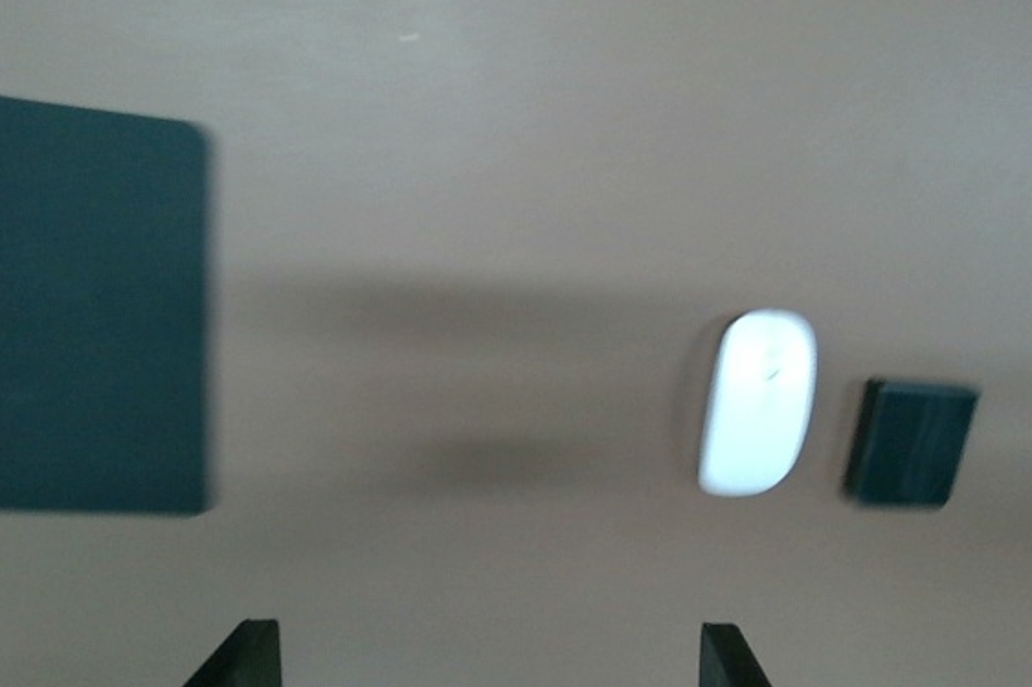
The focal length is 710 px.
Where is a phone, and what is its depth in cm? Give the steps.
Pixel: (911, 443)
Endpoints: (894, 507), (924, 382)
Span in the image = √((924 - 894)² + (507 - 382)²) = 129 px
Actual span ≈ 8.6 cm
Distance from the camera = focal length × actual span / span in the image = 710 × 8.6 / 129 = 47.3 cm
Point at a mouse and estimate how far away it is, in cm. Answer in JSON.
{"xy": [757, 405], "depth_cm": 42.1}
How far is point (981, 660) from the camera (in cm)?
53.6
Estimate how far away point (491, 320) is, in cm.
39.3
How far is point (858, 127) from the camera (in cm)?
39.9
